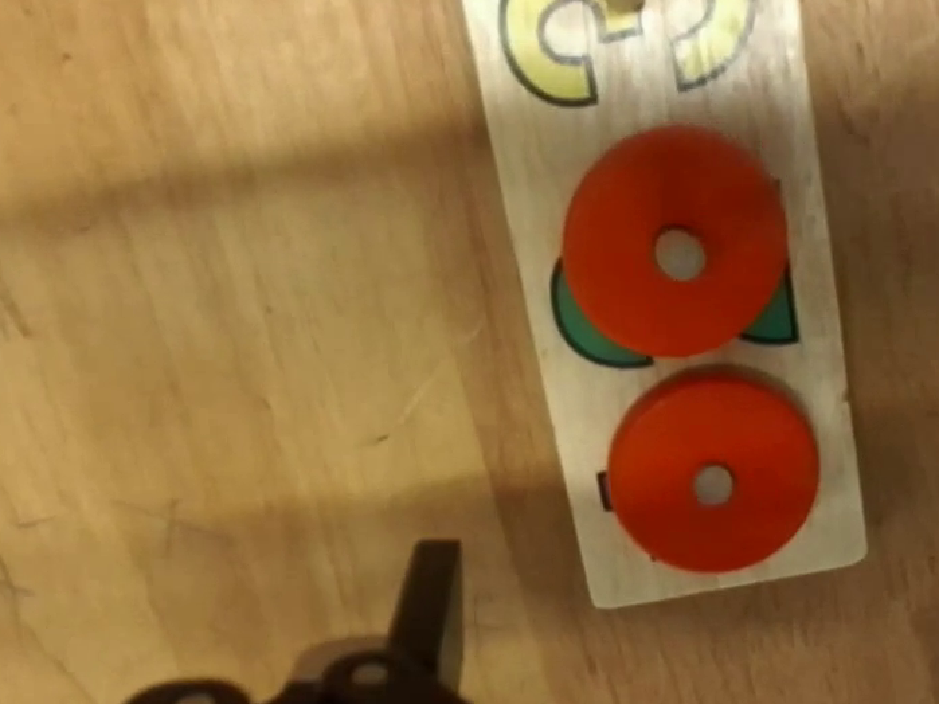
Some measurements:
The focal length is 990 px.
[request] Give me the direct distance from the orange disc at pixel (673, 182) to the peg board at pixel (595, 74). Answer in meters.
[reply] 0.030 m
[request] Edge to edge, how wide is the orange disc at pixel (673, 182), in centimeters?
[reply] 3.6 cm
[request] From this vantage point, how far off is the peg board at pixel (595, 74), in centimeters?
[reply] 17.2 cm
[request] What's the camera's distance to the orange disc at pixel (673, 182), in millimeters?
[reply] 156 mm
